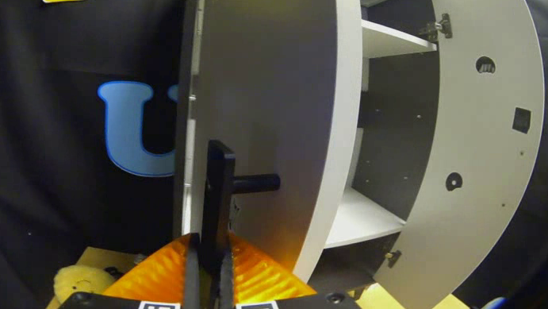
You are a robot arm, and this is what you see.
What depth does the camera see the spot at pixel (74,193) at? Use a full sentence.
The spot at pixel (74,193) is at a depth of 597 millimetres.
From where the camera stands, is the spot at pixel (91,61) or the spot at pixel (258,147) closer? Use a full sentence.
Between the spot at pixel (91,61) and the spot at pixel (258,147), the one closer to the camera is the spot at pixel (258,147).
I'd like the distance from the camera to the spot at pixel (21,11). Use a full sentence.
The distance from the camera to the spot at pixel (21,11) is 358 millimetres.
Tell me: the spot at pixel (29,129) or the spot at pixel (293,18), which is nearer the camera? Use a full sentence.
Of the spot at pixel (29,129) and the spot at pixel (293,18), the camera is closer to the spot at pixel (293,18).
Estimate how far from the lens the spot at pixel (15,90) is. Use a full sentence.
In camera coordinates, the spot at pixel (15,90) has a depth of 431 millimetres.
